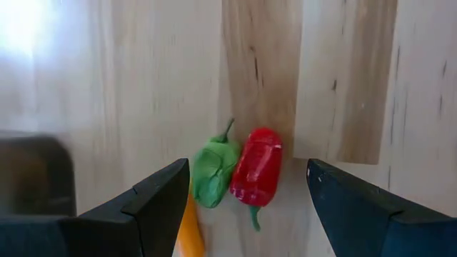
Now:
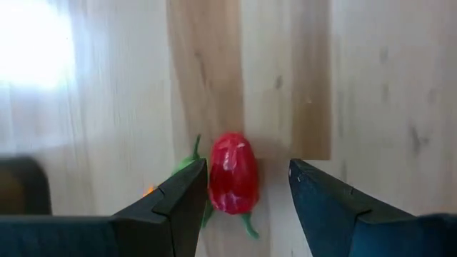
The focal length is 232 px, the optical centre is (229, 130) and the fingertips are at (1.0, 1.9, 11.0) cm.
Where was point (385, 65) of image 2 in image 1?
[444, 78]
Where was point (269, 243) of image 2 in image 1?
[306, 235]
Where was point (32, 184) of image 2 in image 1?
[54, 164]
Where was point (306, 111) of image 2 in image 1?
[358, 115]
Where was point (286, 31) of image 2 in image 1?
[348, 35]
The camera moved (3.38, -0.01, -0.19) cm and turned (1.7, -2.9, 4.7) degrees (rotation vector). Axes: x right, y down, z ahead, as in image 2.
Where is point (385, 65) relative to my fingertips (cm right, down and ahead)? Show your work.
In image 1: (444, 78)
Lens distortion: small
With the camera's turn undone = (444, 78) rotated by (-1.7, 2.9, -4.7) degrees = (460, 64)
Parallax in x = 460 - 385 = 75 px
Pixels from centre = 460 - 229 = 231 px
Depth = (focal length * move right - pixels from centre * move ahead) / parallax = (232 * 3.38 - 231 * (-0.19)) / 75 = (784.16 - (-43.89)) / 75 = 828.05 / 75 = 11.0 cm
Right of the camera = (x - centre x) * depth / focal length = (385 - 229) * 11.0 / 232 = 7.4 cm
Down from the camera = (y - centre y) * depth / focal length = (65 - 130) * 11.0 / 232 = -3.1 cm
Offset = (right, down, depth) - fingertips = (7.4, -3.1, 11.0) - (1.0, 1.9, 11.0) = (6.4, -5.0, 0.0) cm
Would closing now pinch that exact spot? no
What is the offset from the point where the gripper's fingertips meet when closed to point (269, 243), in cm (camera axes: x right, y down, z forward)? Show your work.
In image 1: (306, 235)
Lens distortion: small
With the camera's turn undone = (306, 235) rotated by (-1.7, 2.9, -4.7) degrees = (329, 238)
Parallax in x = 329 - 269 = 60 px
Pixels from centre = 329 - 229 = 100 px
Depth = (focal length * move right - pixels from centre * move ahead) / parallax = (232 * 3.38 - 100 * (-0.19)) / 60 = (784.16 - (-19)) / 60 = 803.16 / 60 = 13.4 cm
Right of the camera = (x - centre x) * depth / focal length = (269 - 229) * 13.4 / 232 = 2.3 cm
Down from the camera = (y - centre y) * depth / focal length = (243 - 130) * 13.4 / 232 = 6.5 cm
Offset = (right, down, depth) - fingertips = (2.3, 6.5, 13.4) - (1.0, 1.9, 11.0) = (1.3, 4.6, 2.4) cm
Would closing now pinch that exact spot? no
